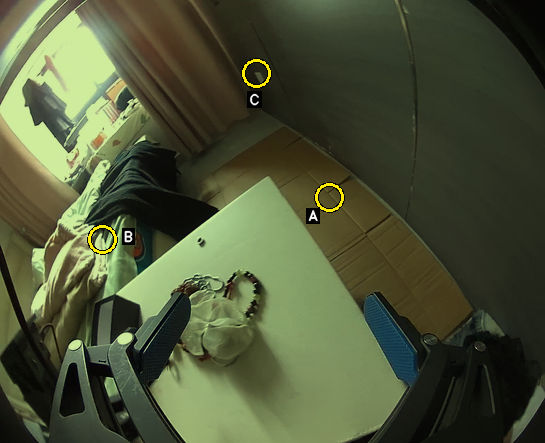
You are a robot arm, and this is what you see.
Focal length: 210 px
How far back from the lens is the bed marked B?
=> 0.547 m
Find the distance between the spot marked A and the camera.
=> 0.820 m
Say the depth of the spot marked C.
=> 0.970 m
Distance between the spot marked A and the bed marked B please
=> 0.878 m
